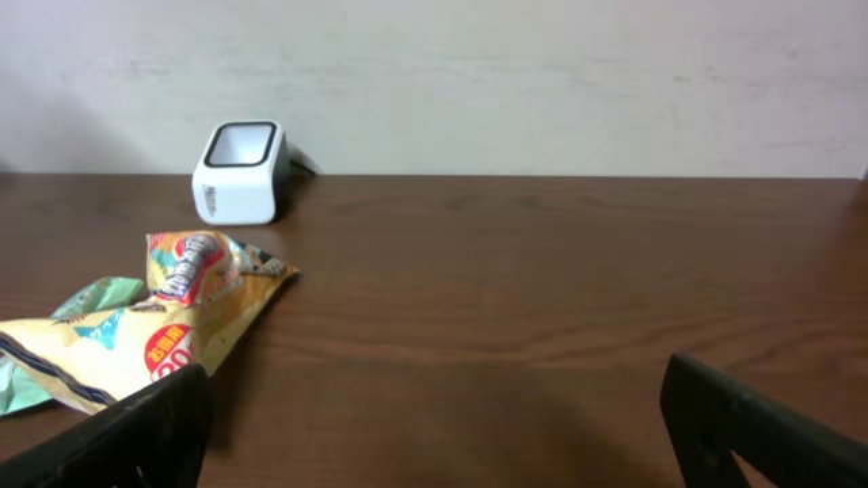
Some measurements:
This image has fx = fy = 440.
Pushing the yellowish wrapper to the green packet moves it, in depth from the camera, farther
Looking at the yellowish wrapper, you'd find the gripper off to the right in this shot.
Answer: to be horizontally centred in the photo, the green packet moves right.
